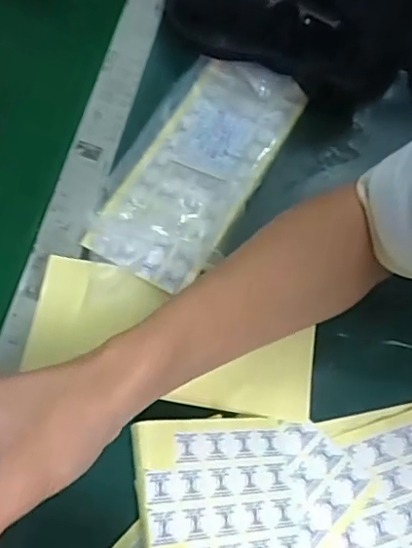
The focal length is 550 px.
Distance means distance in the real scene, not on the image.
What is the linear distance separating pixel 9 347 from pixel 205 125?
24.4cm

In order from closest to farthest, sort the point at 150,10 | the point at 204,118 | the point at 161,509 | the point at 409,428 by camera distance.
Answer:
1. the point at 161,509
2. the point at 409,428
3. the point at 204,118
4. the point at 150,10

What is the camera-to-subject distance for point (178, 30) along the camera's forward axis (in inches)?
19.38

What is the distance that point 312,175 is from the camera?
0.471 meters

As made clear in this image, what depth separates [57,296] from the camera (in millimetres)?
412

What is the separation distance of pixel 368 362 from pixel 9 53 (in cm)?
60.3

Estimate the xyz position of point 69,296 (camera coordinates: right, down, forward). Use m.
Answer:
(-0.103, 0.017, 0.413)

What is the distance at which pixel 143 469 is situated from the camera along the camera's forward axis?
0.329 metres

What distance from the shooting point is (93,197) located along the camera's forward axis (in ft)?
1.506

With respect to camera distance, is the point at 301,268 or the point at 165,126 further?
the point at 165,126

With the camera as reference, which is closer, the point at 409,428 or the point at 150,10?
the point at 409,428

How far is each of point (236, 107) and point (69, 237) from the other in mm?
183

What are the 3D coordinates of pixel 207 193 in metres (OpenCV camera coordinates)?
(0.001, -0.066, 0.451)

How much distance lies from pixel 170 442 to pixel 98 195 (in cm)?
21.5

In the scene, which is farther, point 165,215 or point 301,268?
point 165,215

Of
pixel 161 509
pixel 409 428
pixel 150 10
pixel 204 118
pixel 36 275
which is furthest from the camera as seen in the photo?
pixel 150 10

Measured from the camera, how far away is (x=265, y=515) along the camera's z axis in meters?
0.356

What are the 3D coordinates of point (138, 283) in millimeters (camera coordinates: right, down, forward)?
(-52, 7, 424)

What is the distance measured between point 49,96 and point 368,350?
0.589 metres

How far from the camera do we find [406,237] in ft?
1.107

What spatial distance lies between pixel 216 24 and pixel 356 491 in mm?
389

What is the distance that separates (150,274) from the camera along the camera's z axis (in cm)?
42.7

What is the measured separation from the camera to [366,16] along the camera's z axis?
0.488m
